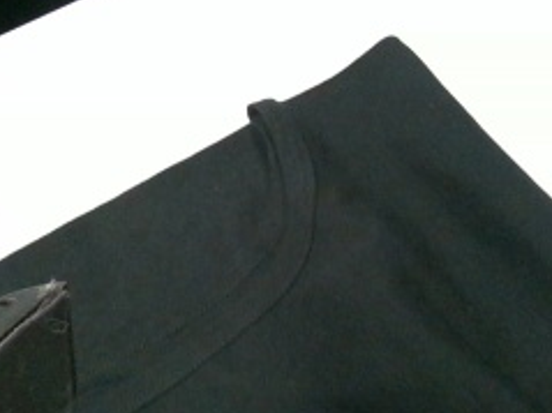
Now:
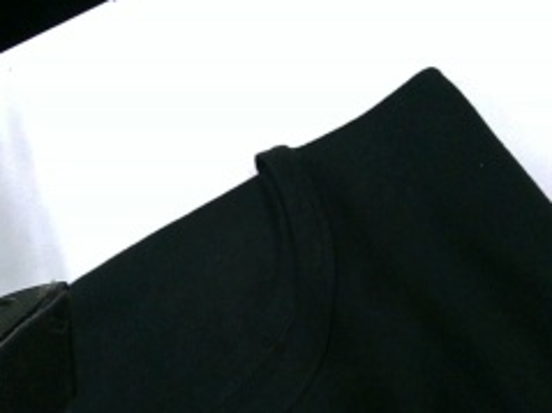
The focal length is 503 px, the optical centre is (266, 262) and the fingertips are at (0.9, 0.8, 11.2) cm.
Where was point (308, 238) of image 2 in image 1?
[295, 171]
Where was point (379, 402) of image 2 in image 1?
[356, 291]
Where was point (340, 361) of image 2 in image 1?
[323, 262]
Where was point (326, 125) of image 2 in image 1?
[304, 83]
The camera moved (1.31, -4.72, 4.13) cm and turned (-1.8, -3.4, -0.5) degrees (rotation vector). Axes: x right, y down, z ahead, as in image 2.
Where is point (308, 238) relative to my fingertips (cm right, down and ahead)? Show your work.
In image 1: (295, 171)
Lens distortion: small
Without the rotation = (295, 171) rotated by (1.8, 3.4, 0.5) degrees = (326, 154)
Parallax in y = 154 - 238 = -84 px
Pixels from centre = 154 - 262 = -108 px
Depth = (focal length * move down - pixels from centre * move ahead) / parallax = (503 * (-4.72) - (-108) * 4.13) / (-84) = (-2374.16 - (-446.04)) / (-84) = -1928.12 / (-84) = 23.0 cm
Right of the camera = (x - centre x) * depth / focal length = (308 - 266) * 23.0 / 503 = 1.9 cm
Down from the camera = (y - centre y) * depth / focal length = (238 - 262) * 23.0 / 503 = -1.1 cm
Offset = (right, down, depth) - fingertips = (1.9, -1.1, 23.0) - (0.9, 0.8, 11.2) = (1.0, -1.9, 11.8) cm
Would the fingertips close on that exact spot? no
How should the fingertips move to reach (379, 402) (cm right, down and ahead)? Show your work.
In image 1: (356, 291)
Lens distortion: small
Without the rotation = (356, 291) rotated by (1.8, 3.4, 0.5) degrees = (387, 276)
Parallax in y = 276 - 402 = -126 px
Pixels from centre = 276 - 262 = 14 px
Depth = (focal length * move down - pixels from centre * move ahead) / parallax = (503 * (-4.72) - 14 * 4.13) / (-126) = (-2374.16 - 57.82) / (-126) = -2431.98 / (-126) = 19.3 cm
Right of the camera = (x - centre x) * depth / focal length = (379 - 266) * 19.3 / 503 = 4.3 cm
Down from the camera = (y - centre y) * depth / focal length = (402 - 262) * 19.3 / 503 = 5.4 cm
Offset = (right, down, depth) - fingertips = (4.3, 5.4, 19.3) - (0.9, 0.8, 11.2) = (3.4, 4.6, 8.1) cm
Would the fingertips close on that exact spot? no
